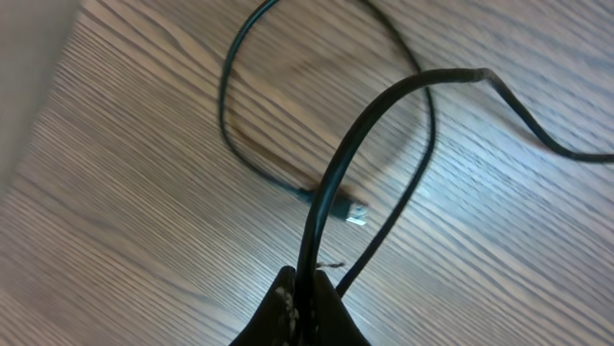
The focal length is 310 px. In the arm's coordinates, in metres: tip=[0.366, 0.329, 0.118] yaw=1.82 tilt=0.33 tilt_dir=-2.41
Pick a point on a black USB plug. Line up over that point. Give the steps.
Black USB plug: at (348, 210)
Where the gripper would land: (334, 193)
Error right in the image: about 0.011 m
Error up in the image: about -0.011 m
Image right, in the arm's axes = (cos(yaw), sin(yaw)) = (cos(1.82), sin(1.82)) = (-0.247, 0.969)
Image up, in the arm's axes = (-sin(yaw), cos(yaw)) = (-0.969, -0.247)
Move = error right * image right + error up * image up = 0.011 * (-0.247, 0.969) + (-0.011) * (-0.969, -0.247) = (0.008, 0.013) m
New position = tip + move = (0.366, 0.329) + (0.008, 0.013) = (0.374, 0.342) m
Length of the move = sqrt(0.008^2 + 0.013^2) = 0.015 m
Lined up before moving (within 0.02 m)? 0.015 < 0.02, so yes
